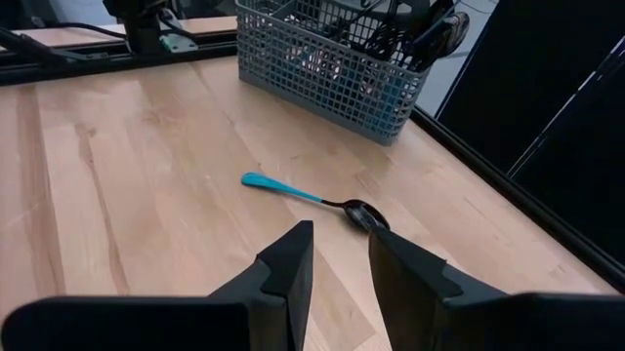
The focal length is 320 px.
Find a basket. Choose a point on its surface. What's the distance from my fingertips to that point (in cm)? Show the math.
Where the fingertips would meet: at (345, 231), depth: about 10.9 cm
Basket: at (358, 91), depth: about 47.5 cm
Forward = object depth - fingertip depth = 47.5 - 10.9 = 36.6 cm
Right of the fingertips: about 5.6 cm
Down from the fingertips: about -14.9 cm
Total distance = sqrt(forward^2 + right^2 + down^2) = sqrt(36.6^2 + 5.6^2 + (-14.9)^2) = 39.9 cm
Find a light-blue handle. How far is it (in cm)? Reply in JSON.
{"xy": [252, 179], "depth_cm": 40.9}
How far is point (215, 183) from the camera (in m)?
0.40
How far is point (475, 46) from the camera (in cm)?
147.0
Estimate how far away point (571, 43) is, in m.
1.11
